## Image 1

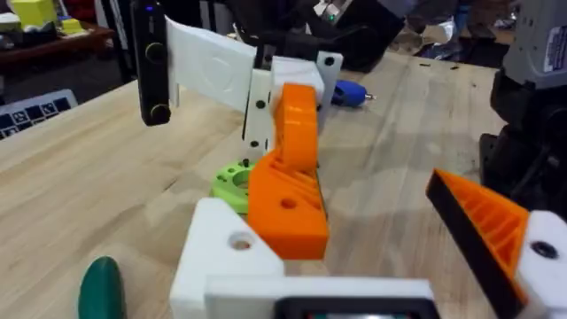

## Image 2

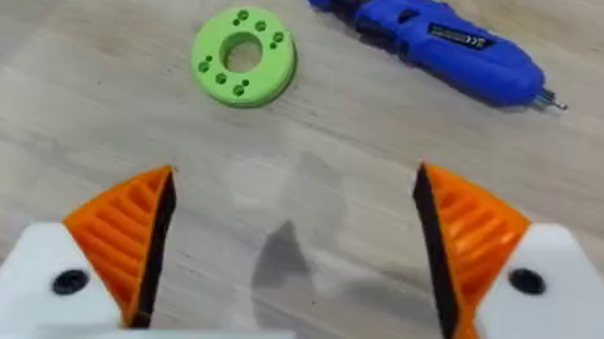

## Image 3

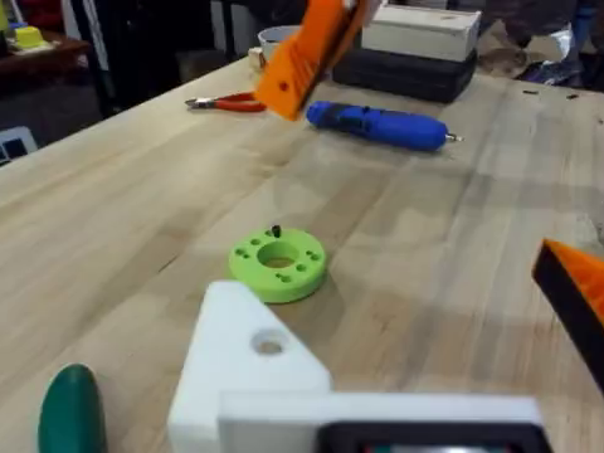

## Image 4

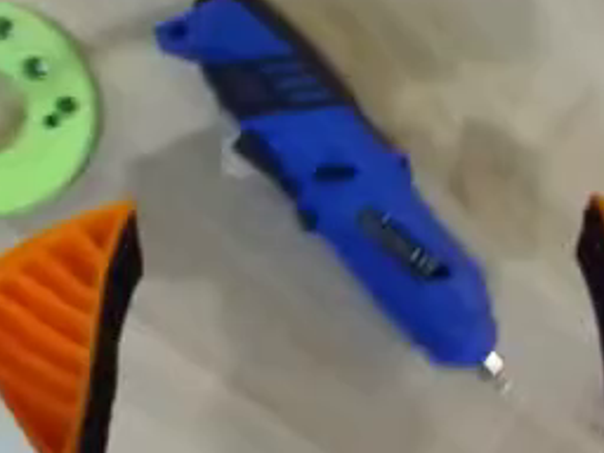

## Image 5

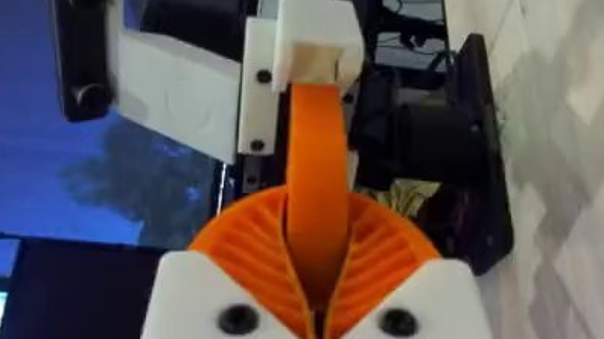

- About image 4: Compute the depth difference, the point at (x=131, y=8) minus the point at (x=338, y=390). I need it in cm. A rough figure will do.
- about -6 cm
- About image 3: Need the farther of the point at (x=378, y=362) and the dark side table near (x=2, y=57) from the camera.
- the dark side table near (x=2, y=57)
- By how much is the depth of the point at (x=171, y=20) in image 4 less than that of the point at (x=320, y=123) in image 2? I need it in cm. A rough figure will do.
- 6 cm
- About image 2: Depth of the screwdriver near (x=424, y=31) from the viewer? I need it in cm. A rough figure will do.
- about 37 cm
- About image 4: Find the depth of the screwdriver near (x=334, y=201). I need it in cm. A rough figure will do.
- about 36 cm
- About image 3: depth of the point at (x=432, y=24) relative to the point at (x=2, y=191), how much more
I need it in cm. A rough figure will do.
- about 20 cm
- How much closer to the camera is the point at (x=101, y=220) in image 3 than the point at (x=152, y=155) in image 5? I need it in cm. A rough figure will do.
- 209 cm
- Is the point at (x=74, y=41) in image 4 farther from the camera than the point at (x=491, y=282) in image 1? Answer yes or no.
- yes
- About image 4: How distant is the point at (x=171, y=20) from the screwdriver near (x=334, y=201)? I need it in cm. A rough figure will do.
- about 10 cm
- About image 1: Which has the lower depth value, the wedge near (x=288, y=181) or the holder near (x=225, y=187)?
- the wedge
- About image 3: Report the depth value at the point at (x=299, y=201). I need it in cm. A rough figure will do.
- about 53 cm
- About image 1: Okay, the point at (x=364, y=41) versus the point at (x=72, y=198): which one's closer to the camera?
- the point at (x=364, y=41)
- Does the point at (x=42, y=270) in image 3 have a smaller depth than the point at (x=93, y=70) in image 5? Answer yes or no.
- no
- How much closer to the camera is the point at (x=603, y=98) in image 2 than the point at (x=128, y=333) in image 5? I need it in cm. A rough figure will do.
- 139 cm
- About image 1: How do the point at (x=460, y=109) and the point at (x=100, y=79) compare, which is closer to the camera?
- the point at (x=460, y=109)
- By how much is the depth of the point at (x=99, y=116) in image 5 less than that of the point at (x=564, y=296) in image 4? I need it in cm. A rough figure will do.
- 8 cm
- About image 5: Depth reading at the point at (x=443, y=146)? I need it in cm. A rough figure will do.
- about 42 cm
